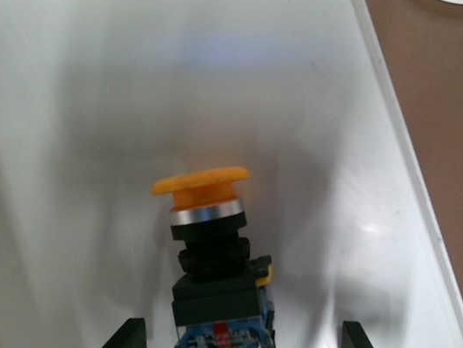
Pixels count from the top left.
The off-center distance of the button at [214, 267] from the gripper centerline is 1.0cm to the left.
